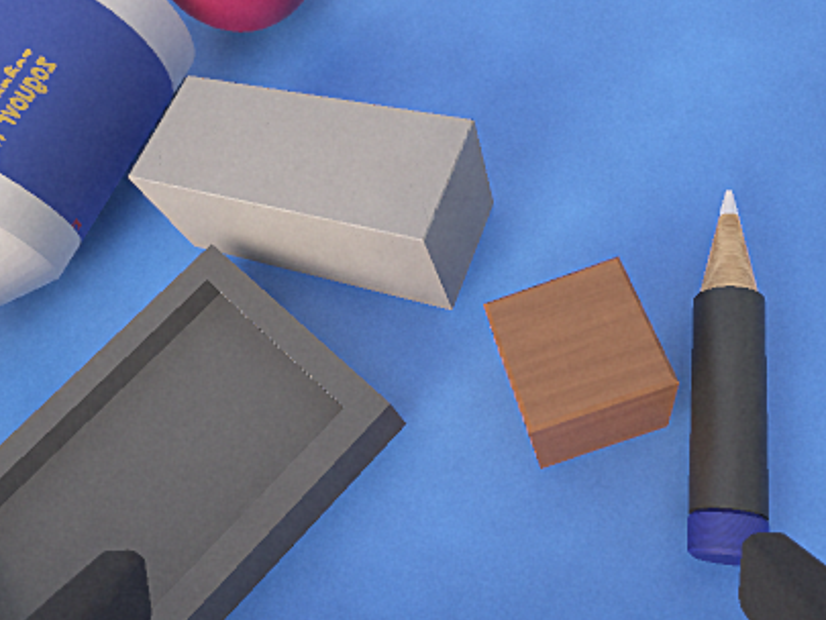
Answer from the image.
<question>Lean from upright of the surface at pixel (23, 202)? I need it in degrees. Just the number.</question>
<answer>19</answer>
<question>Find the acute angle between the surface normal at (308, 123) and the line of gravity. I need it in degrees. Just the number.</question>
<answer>0</answer>
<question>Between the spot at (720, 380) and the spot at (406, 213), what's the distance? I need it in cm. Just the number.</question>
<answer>8</answer>
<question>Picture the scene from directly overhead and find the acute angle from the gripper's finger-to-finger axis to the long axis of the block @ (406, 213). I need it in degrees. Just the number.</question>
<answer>22</answer>
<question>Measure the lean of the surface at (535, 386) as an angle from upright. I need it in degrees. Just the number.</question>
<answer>90</answer>
